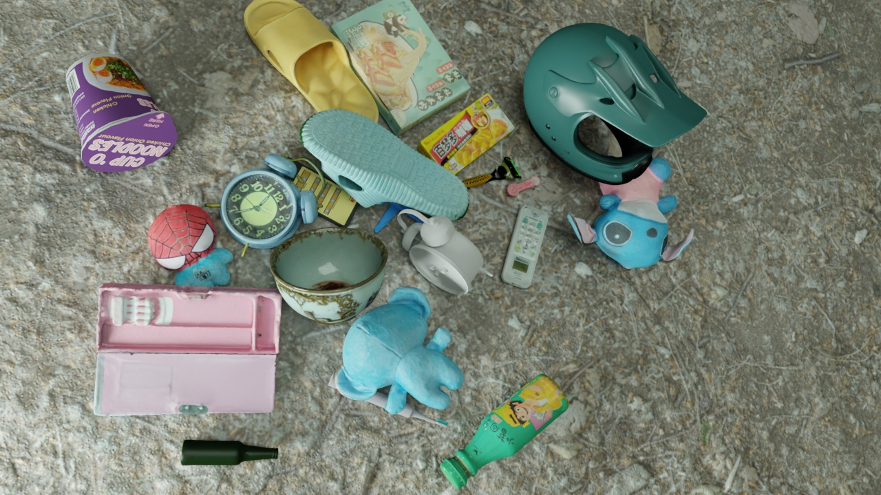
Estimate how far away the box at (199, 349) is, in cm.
85.5
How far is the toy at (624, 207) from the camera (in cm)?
104.3
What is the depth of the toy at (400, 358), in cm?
89.6
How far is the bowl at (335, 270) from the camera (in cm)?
88.1
